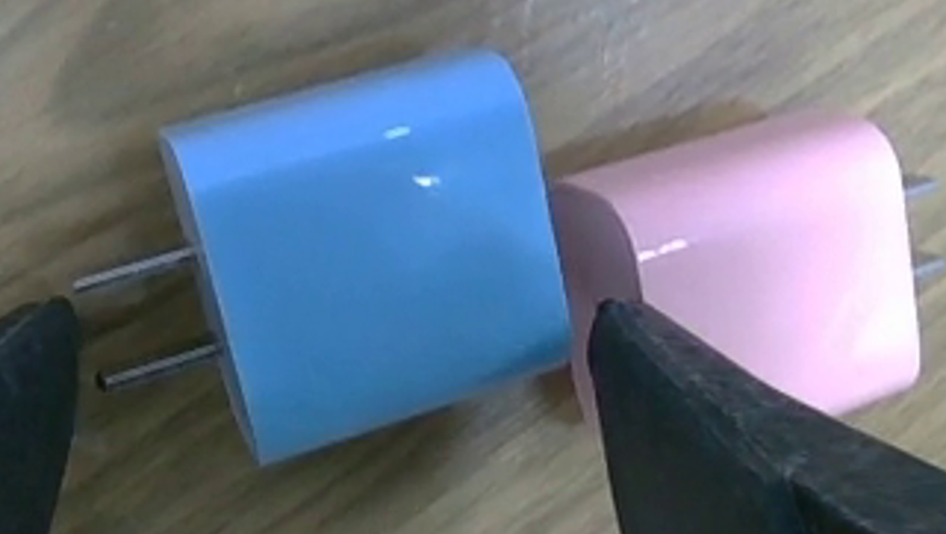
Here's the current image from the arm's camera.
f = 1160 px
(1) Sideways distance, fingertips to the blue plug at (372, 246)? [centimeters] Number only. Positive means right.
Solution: 0.5
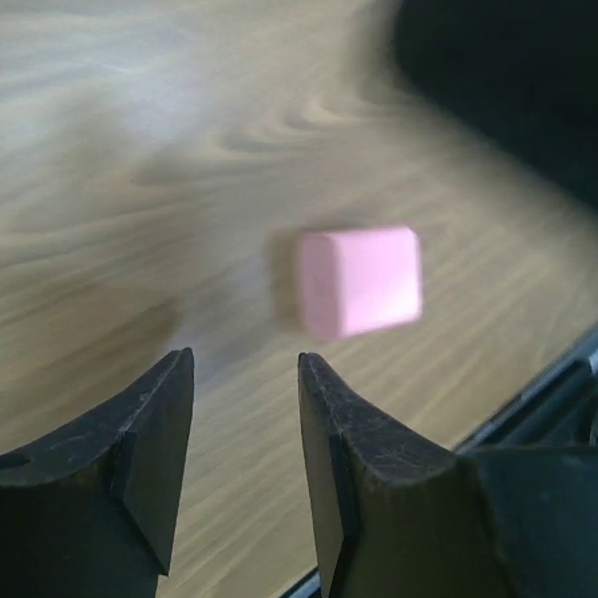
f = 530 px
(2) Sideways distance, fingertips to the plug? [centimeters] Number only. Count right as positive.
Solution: 4.1
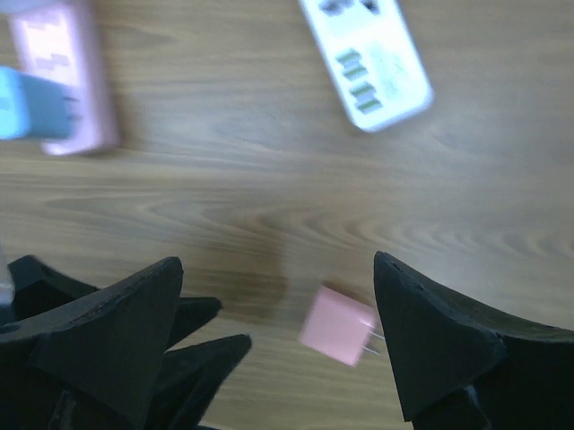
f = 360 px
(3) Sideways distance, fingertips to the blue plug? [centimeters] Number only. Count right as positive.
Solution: -15.6
